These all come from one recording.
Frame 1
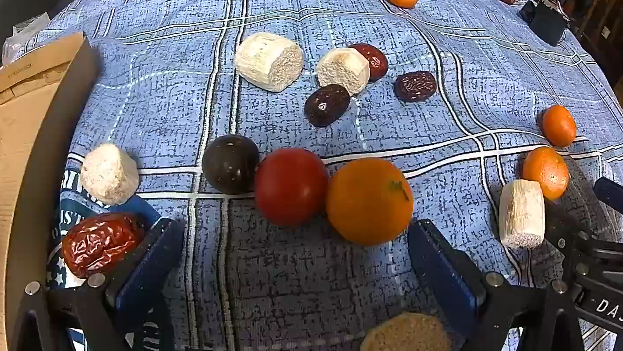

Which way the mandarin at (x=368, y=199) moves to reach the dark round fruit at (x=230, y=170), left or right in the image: left.
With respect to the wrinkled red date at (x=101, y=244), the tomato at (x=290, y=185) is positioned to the right in the frame.
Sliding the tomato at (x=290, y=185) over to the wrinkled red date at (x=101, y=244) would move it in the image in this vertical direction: down.
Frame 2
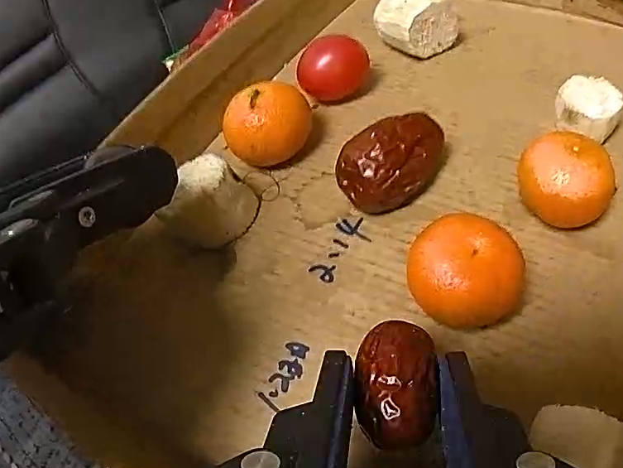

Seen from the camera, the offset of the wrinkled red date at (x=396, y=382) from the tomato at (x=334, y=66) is 2.5 cm to the right, 10.5 cm down and 9.9 cm back.
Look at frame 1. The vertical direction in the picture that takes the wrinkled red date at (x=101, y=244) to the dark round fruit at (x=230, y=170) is up.
